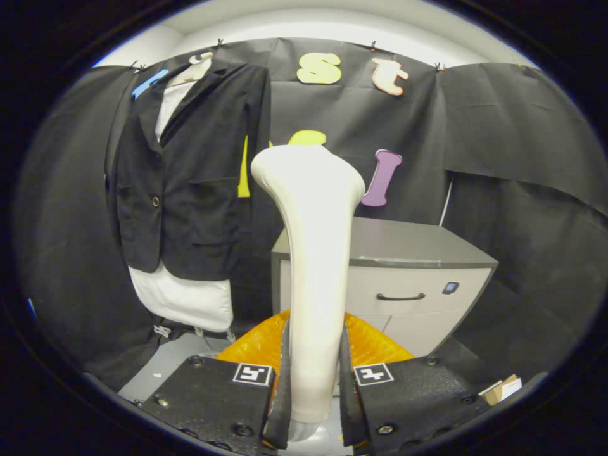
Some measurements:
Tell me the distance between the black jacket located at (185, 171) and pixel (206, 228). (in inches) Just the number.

5.9

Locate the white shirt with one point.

(185, 297)

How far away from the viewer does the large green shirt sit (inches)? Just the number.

not in frame

